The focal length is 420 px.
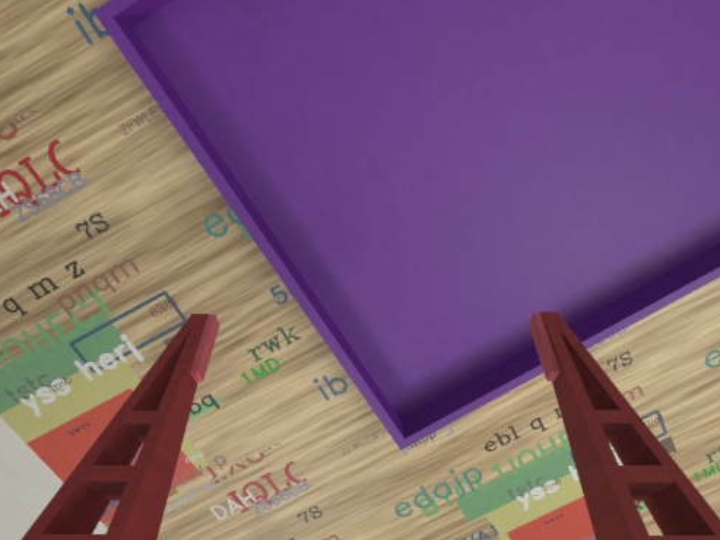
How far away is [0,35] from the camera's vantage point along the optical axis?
0.500 feet

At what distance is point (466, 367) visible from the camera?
0.203m

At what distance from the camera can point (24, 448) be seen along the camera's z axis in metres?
1.106

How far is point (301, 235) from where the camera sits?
0.587ft

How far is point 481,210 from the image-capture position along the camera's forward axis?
180mm

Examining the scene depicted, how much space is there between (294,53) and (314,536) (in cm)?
23.7

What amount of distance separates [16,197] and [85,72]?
0.058 m

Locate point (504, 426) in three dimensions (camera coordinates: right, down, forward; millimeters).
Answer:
(74, 80, 219)

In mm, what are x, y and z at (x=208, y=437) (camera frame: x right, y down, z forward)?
(-74, 81, 211)

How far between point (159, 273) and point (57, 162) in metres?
0.058

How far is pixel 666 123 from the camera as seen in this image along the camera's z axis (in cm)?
17.2

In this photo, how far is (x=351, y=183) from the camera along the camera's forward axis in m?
0.173

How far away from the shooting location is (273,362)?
0.200 m

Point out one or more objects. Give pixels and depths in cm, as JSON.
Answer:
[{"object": "tray", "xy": [497, 114], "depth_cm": 16.8}]

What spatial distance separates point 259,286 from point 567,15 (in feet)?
0.544
